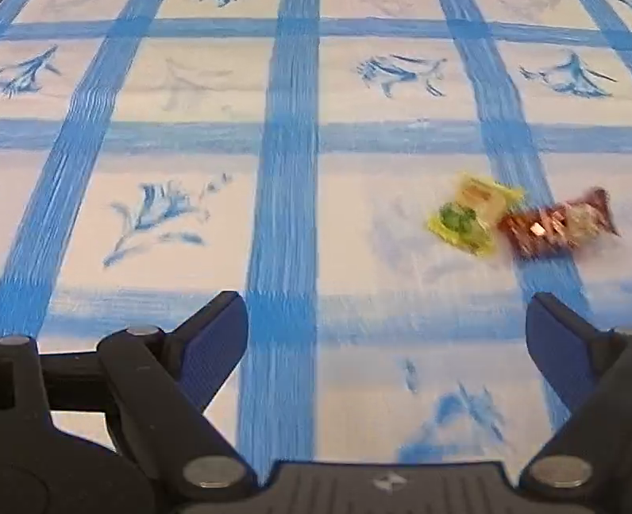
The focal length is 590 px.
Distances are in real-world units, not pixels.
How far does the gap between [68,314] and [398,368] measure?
133 mm

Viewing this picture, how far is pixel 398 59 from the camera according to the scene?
0.34m

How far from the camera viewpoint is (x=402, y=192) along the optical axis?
0.892ft

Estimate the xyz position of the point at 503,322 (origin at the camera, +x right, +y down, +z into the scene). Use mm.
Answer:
(74, 27, 228)

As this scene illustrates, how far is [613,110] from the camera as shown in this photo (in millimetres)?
308

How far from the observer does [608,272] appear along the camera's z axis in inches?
9.43

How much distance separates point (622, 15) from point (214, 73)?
0.31m

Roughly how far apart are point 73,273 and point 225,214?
74mm

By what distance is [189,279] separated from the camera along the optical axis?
0.24 meters

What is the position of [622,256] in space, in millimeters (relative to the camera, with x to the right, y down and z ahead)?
(138, 3, 245)

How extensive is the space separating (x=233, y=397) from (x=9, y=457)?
0.15 m

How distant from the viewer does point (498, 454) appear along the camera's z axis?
7.65 inches

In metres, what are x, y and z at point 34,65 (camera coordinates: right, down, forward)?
(-0.184, -0.114, 0.336)

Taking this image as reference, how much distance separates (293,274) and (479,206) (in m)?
0.09

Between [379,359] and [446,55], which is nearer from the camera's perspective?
[379,359]

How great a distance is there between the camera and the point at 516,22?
369 millimetres

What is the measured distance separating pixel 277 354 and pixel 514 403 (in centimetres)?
8.9

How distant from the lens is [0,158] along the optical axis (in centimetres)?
28.4

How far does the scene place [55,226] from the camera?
259 mm

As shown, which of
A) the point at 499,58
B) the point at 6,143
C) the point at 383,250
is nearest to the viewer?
the point at 383,250

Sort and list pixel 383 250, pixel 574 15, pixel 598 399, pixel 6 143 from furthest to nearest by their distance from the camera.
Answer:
1. pixel 574 15
2. pixel 6 143
3. pixel 383 250
4. pixel 598 399

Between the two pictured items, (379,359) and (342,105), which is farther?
(342,105)
